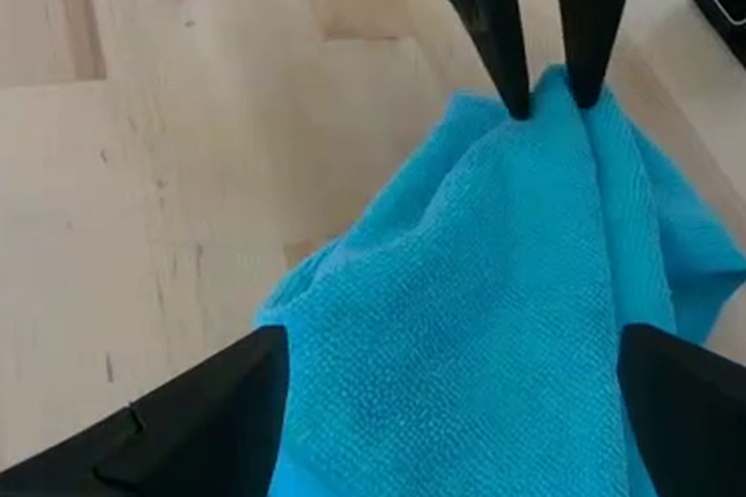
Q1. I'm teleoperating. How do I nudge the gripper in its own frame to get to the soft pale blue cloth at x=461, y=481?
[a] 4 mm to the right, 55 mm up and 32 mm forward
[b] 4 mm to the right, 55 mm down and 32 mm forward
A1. b

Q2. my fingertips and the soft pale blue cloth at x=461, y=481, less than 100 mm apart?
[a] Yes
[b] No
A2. a

